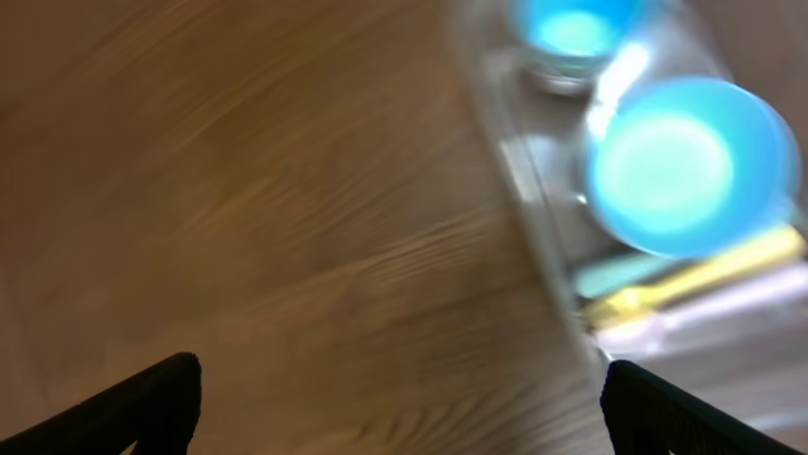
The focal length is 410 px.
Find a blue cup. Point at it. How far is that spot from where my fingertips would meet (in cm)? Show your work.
Where the fingertips would meet: pixel (401, 374), depth ≈ 9.5 cm
Blue cup: pixel (691, 181), depth ≈ 30.7 cm
Ahead = object depth - fingertip depth = 30.7 - 9.5 = 21.2 cm
Right of the fingertips ≈ 21.7 cm
Down from the fingertips ≈ -7.0 cm
Distance = √(ahead² + right² + down²) = √(21.2² + 21.7² + (-7.0)²) = 31.1 cm
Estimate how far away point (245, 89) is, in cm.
45.1
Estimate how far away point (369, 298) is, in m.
0.416
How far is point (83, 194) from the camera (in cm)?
53.5
